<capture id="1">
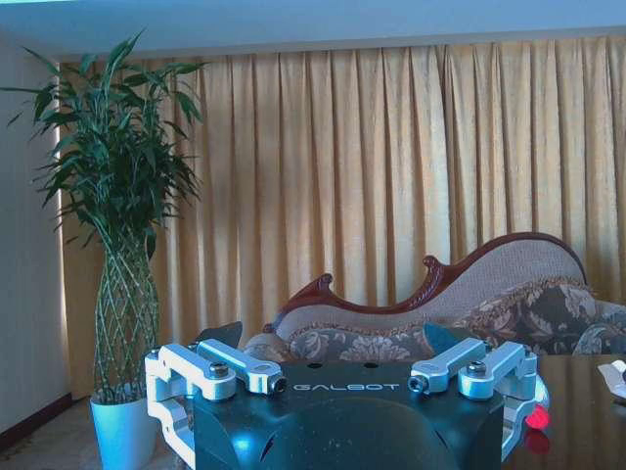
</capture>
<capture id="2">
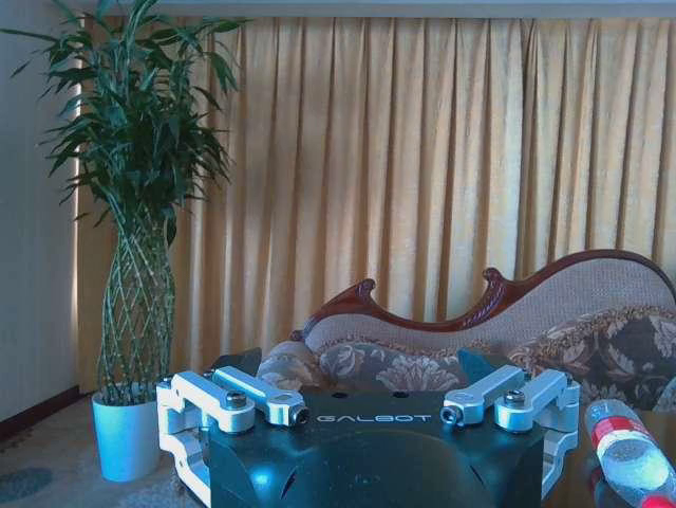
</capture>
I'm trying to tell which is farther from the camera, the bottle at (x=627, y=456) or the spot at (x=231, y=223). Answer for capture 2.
The spot at (x=231, y=223)
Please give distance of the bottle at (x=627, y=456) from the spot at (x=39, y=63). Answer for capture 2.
2.88 m
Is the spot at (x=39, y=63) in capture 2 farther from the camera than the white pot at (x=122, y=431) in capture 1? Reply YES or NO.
YES
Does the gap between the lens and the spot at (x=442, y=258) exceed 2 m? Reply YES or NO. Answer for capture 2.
YES
